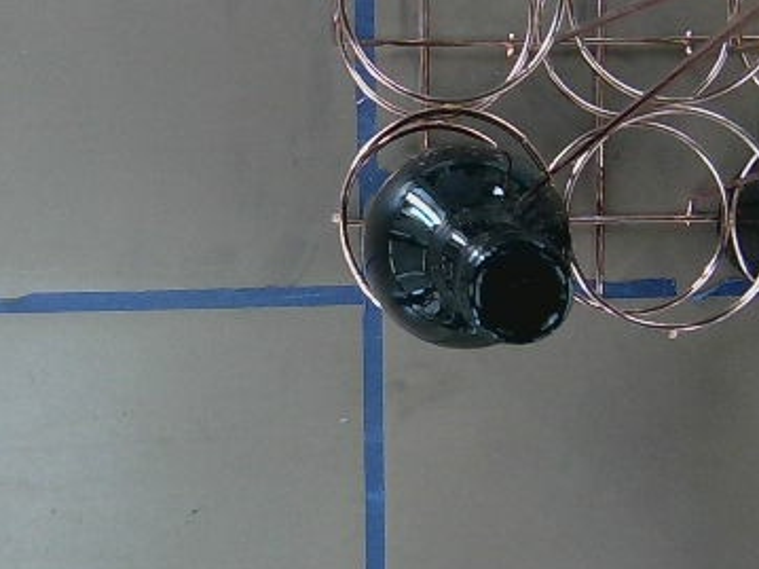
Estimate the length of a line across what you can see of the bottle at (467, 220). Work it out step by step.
True size ≈ 6.8 cm
Opposite edges: (467, 147), (467, 345)
Size in the image = 345 − 147 = 198 px
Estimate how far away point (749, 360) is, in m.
0.493
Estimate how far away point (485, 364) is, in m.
0.494
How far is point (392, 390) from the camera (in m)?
0.495
